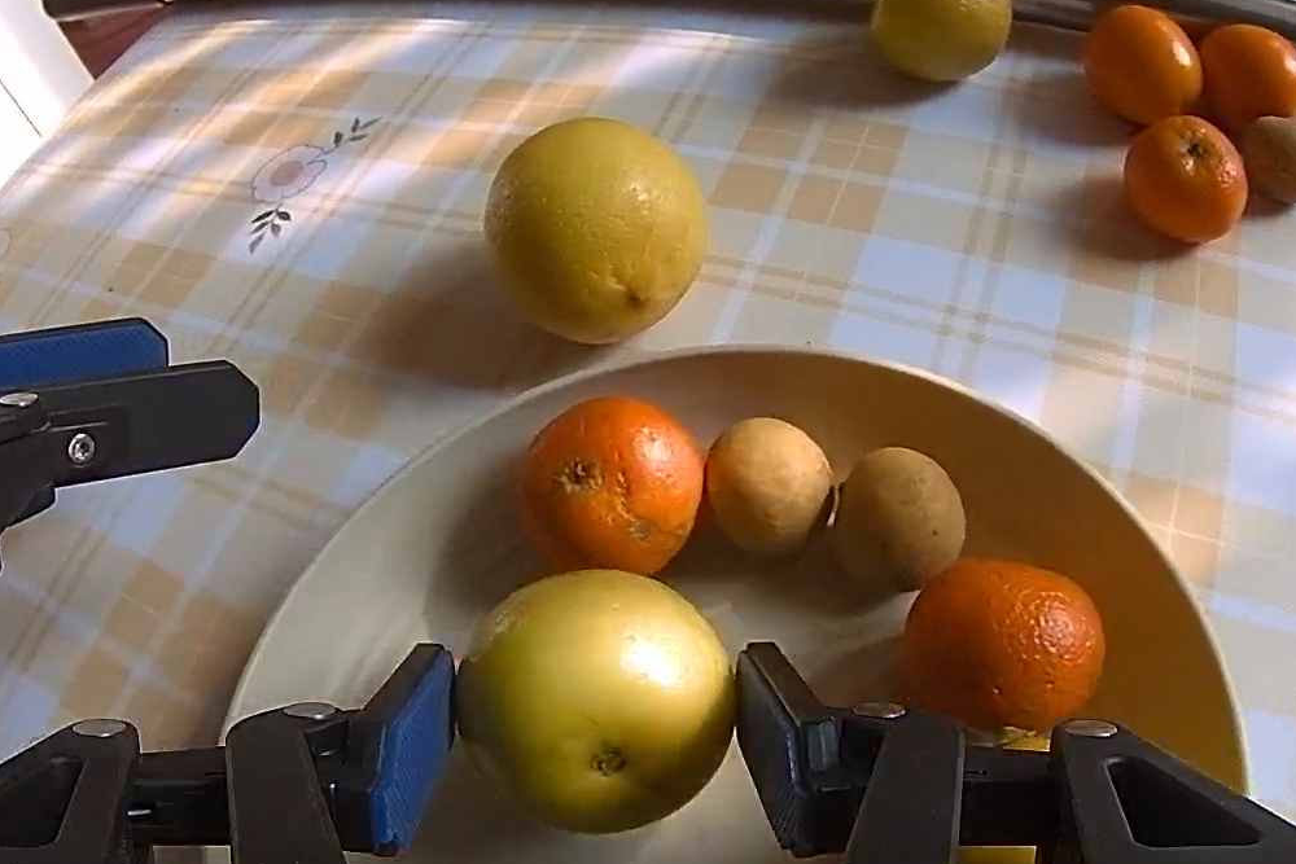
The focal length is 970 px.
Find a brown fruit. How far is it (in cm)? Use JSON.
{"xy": [1291, 163], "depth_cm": 21.6}
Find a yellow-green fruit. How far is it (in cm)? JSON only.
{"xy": [592, 222], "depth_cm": 22.1}
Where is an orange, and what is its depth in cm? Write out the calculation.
Location: (614, 478)
Opposite edges: (520, 479), (703, 490)
Span in the image = √((703 − 520)² + (490 − 479)²) = 183 px
Real span ≈ 3.7 cm
Distance from the camera = focal length × real span / span in the image = 970 × 3.7 / 183 = 19.6 cm
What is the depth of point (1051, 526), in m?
0.181
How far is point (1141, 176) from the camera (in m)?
0.226
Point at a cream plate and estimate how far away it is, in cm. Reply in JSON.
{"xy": [434, 549], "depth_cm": 21.7}
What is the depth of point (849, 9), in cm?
32.0
